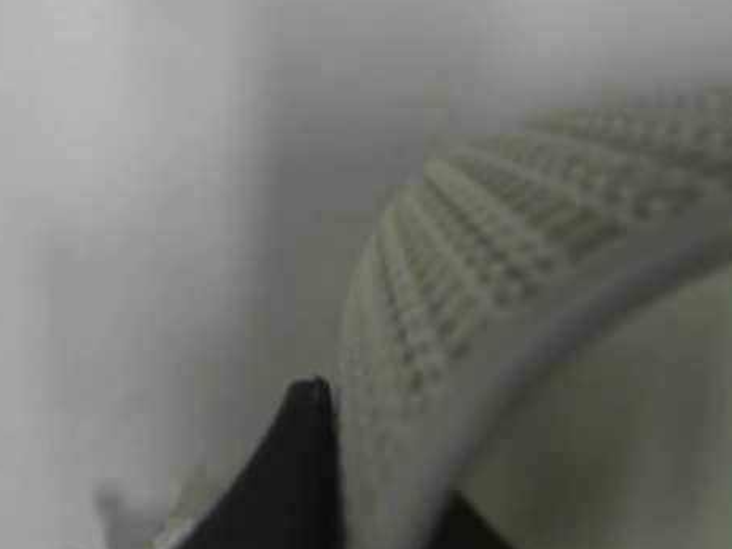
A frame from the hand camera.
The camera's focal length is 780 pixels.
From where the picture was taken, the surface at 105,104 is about 16.6 centimetres away.
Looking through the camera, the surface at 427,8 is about 16.9 centimetres away.
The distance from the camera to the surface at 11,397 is 18.9 centimetres.
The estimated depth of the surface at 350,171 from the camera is 18.0 centimetres.
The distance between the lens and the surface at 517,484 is 16.5 centimetres.
